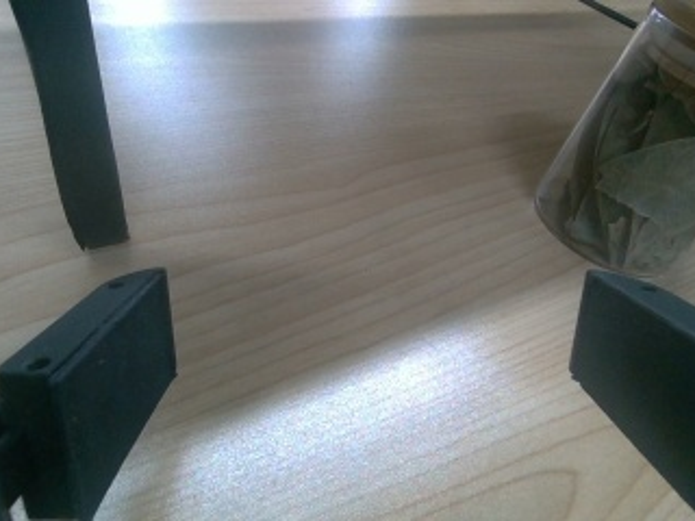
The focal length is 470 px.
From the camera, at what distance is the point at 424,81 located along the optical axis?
26.1cm

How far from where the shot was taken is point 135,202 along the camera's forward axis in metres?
0.16

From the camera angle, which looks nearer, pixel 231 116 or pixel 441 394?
pixel 441 394

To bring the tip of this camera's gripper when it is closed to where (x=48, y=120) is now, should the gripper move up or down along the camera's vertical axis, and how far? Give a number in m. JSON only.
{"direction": "up", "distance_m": 0.038}

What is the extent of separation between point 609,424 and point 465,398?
0.04 m

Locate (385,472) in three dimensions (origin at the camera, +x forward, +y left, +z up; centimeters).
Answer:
(11.4, -0.9, -5.1)

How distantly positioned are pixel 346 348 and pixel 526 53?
0.28 m

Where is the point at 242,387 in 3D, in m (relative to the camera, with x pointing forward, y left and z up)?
(0.120, 0.027, -0.033)

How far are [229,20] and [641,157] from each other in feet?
0.72

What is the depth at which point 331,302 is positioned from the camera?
145 millimetres

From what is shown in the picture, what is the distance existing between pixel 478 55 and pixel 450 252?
18.9 cm

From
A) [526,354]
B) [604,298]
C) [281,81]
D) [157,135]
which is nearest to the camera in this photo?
[604,298]

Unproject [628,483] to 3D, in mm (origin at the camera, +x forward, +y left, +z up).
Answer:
(125, -74, -58)

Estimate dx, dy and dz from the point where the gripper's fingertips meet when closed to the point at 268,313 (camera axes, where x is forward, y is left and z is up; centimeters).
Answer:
(2.5, 3.0, -0.9)

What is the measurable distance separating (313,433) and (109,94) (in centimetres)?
16.5

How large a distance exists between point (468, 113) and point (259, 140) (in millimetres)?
115

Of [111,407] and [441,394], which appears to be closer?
[111,407]

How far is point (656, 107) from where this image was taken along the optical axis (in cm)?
15.0

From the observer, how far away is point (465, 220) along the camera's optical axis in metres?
0.19

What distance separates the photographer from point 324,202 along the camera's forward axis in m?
0.18

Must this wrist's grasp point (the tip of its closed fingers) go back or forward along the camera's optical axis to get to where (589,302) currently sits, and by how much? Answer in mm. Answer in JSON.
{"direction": "back", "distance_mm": 29}

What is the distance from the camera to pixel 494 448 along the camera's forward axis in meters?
0.12

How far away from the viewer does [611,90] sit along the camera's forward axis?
0.546 feet

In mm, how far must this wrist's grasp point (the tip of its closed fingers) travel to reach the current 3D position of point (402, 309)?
39

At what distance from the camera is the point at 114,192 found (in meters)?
0.13

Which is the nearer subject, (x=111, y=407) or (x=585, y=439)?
(x=111, y=407)

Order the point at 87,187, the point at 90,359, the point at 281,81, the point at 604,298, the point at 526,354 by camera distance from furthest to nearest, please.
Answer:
the point at 281,81 → the point at 526,354 → the point at 87,187 → the point at 604,298 → the point at 90,359
